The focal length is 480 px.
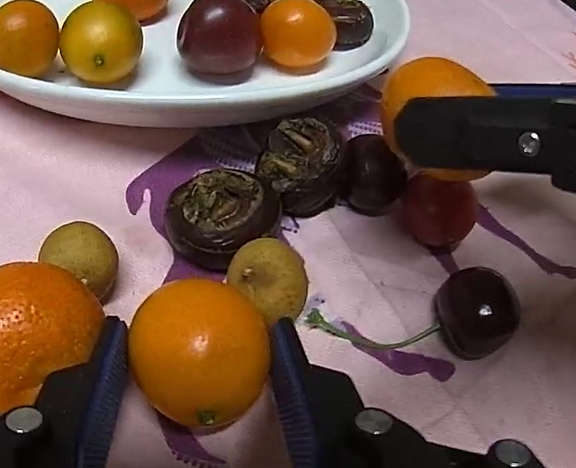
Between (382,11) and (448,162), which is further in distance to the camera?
(382,11)

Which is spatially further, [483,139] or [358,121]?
[358,121]

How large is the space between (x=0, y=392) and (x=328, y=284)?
4.24 inches

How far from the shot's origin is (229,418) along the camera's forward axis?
0.110 meters

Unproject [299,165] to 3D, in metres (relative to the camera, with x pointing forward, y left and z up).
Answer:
(0.165, -0.004, 0.024)

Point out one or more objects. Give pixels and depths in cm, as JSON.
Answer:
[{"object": "red fruit", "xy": [439, 208], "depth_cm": 16.4}, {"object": "small smooth orange", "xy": [198, 351], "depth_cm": 10.4}, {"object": "stemmed cherry", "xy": [474, 303], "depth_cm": 14.2}, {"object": "dark plum", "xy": [373, 170], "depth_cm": 16.9}, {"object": "white oval plate", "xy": [382, 18], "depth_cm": 24.8}, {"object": "bigger orange", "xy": [18, 331], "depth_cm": 9.5}]

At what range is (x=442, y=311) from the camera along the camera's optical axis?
0.151 metres

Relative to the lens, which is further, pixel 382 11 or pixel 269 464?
pixel 382 11

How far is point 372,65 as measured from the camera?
0.186m

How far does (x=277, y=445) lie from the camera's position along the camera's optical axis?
4.86 inches

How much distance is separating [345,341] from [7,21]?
0.185m

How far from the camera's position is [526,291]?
172 millimetres

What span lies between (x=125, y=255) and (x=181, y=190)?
0.098ft

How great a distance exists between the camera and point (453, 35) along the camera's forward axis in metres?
0.290

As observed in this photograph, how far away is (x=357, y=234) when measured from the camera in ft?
0.581

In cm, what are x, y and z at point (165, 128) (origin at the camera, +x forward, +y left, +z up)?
(17.3, 4.6, 4.0)

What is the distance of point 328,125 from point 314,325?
0.235 ft

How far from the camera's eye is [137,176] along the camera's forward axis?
0.578ft
